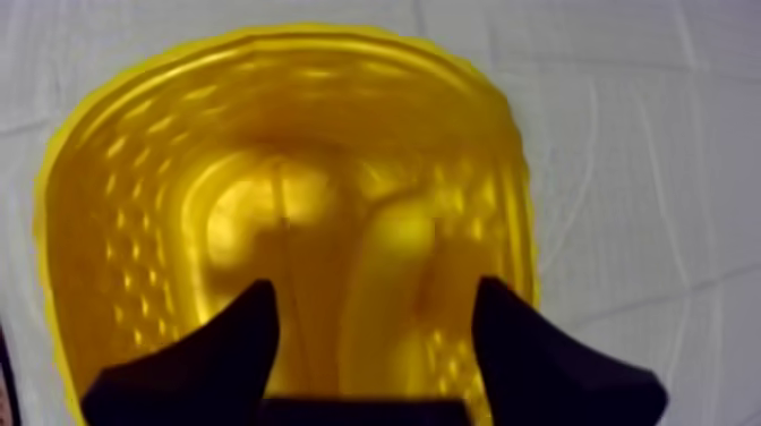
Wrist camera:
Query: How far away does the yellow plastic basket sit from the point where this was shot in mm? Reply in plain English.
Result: About 242 mm.
